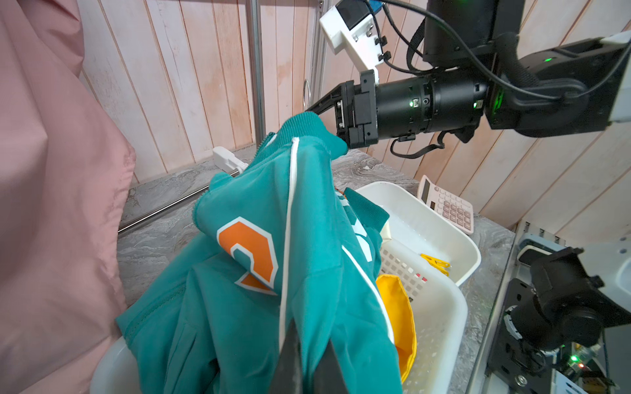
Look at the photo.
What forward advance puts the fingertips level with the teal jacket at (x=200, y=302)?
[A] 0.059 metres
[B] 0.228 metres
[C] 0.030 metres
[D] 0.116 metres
[A] 0.059 metres
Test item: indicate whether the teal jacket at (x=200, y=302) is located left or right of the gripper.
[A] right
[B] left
[B] left
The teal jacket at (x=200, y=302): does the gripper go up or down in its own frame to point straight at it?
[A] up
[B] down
[B] down
